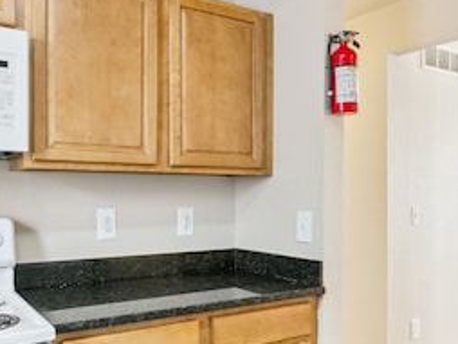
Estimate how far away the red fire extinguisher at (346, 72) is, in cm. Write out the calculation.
Opposite edges: (343, 30), (343, 115)
Physical span: about 36.1 cm
Span in the image = 115 - 30 = 85 px
Focal length: about 510 px
Depth = focal length * physical span / span in the image = 510 * 36.1 / 85 = 216.6 cm
